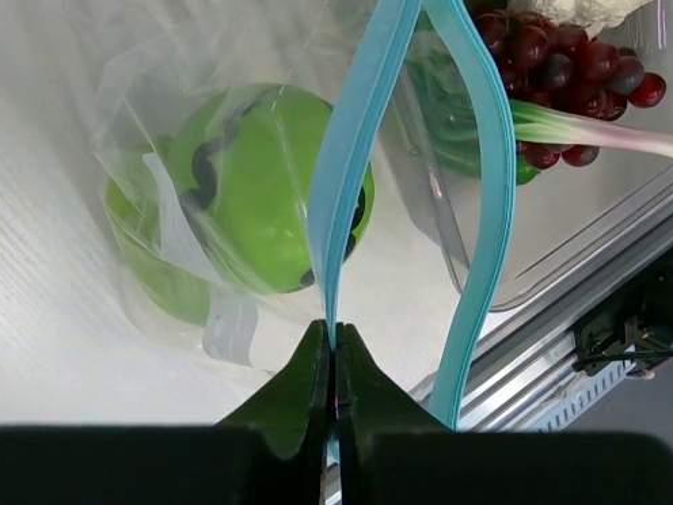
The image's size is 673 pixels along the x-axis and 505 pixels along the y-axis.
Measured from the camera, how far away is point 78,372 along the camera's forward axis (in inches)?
11.58

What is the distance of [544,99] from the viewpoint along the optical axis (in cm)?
27.9

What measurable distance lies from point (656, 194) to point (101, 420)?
48.4 centimetres

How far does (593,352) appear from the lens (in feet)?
1.638

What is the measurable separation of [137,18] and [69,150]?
0.232 ft

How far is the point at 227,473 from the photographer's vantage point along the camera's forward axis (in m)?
0.031

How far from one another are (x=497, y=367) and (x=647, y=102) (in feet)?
0.805

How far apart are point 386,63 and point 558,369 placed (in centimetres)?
44.4

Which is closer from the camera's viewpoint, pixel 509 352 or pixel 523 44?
pixel 523 44

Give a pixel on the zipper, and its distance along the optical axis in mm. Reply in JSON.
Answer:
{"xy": [376, 84], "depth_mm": 126}

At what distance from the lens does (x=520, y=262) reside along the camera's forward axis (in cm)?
42.4

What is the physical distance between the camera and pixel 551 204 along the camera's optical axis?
41.8 centimetres

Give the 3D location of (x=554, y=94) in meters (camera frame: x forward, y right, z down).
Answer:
(0.285, 0.118, -0.085)

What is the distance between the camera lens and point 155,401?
0.321 m

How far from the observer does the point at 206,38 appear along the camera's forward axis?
26.8 centimetres

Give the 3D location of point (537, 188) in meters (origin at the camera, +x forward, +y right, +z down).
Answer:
(0.405, 0.155, -0.049)

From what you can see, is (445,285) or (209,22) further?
(445,285)

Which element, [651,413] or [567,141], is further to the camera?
[651,413]
